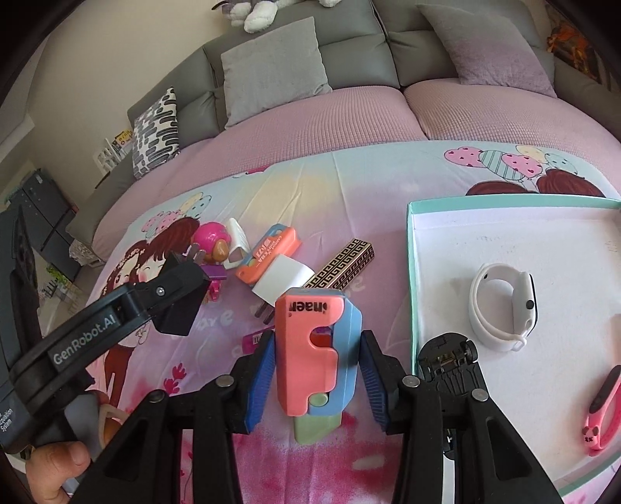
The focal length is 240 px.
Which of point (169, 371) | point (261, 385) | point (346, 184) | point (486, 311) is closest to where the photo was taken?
point (261, 385)

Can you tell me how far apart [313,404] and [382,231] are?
0.527ft

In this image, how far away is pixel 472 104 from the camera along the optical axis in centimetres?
32.3

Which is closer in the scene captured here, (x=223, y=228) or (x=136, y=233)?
(x=223, y=228)

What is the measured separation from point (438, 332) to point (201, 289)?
0.167m

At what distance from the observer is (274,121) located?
0.539 metres

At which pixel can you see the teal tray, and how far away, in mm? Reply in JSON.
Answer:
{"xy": [414, 271], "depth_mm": 150}

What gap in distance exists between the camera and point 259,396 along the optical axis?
0.080m

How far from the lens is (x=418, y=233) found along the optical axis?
190 mm

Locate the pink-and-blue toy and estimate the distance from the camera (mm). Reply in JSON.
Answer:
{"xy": [315, 349], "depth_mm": 104}

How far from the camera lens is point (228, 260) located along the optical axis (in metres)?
0.239

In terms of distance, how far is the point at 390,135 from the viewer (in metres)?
0.352

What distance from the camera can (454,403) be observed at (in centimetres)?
6.5

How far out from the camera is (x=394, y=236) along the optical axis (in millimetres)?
202

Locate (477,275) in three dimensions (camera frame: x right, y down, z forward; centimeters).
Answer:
(11.0, 0.1, 13.5)

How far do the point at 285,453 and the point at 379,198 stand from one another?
24.4 centimetres

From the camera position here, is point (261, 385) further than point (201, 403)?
Yes

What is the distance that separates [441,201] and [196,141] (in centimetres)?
114.9

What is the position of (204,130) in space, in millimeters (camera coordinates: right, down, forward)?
(-516, -669, 881)
